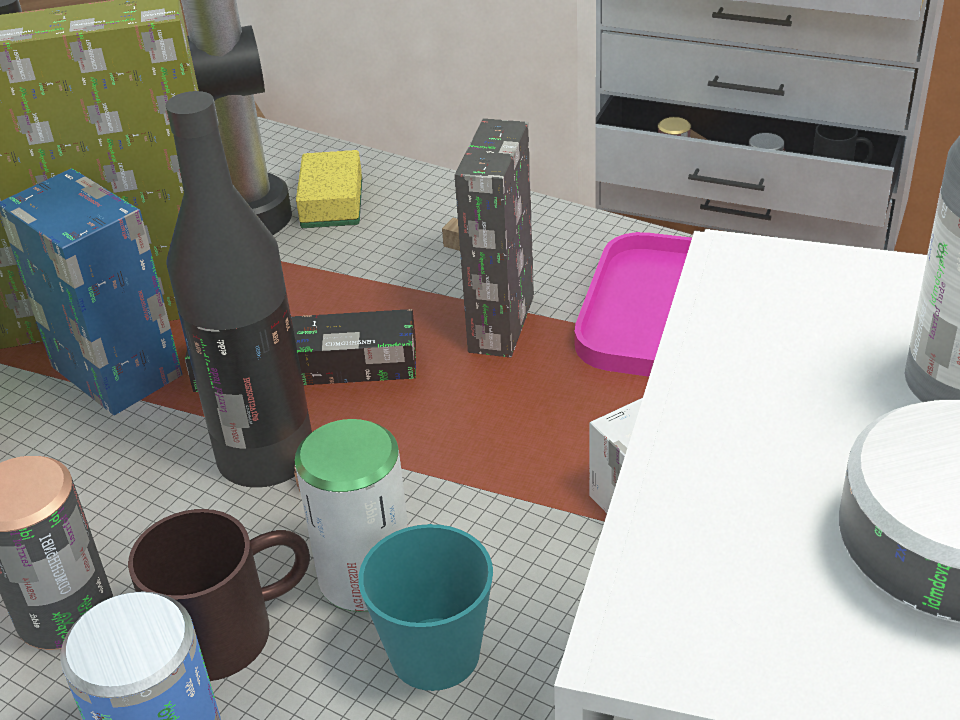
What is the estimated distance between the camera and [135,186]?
1.05 m

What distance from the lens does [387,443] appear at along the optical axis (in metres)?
0.82

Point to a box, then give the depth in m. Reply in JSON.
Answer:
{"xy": [92, 288], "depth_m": 0.976}

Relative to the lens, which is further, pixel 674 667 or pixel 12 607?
pixel 12 607

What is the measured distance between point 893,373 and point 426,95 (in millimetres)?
1860

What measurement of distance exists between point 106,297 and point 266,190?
0.909ft

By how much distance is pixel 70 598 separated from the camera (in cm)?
83.8

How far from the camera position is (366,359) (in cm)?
104.7

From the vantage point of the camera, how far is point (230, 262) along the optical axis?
853 mm

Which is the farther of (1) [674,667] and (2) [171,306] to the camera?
(2) [171,306]

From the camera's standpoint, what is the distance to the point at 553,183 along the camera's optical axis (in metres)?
2.29

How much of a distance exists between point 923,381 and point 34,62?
719mm

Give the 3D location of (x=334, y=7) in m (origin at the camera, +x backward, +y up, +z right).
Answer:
(-2.321, 0.631, -0.260)

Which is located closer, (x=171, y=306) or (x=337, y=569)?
(x=337, y=569)

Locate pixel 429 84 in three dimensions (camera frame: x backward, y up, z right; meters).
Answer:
(-2.307, 0.490, -0.090)

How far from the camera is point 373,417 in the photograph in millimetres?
1028

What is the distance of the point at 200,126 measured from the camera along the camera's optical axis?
0.81m

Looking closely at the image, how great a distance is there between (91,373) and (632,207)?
1993 mm
